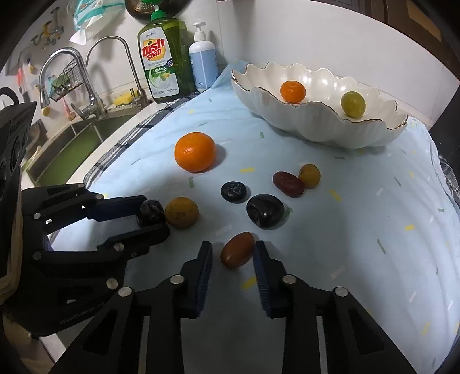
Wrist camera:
> If I put my fingers on the right side of the orange fruit near (195,150), from the camera's view, are they between the orange fruit near (195,150) and the green fruit near (353,104)?
[A] no [B] yes
[B] yes
> If the wrist camera were aimed at the green fruit near (353,104), which way should it pan to aim at the orange fruit near (195,150), right or left?
[A] right [B] left
[B] left
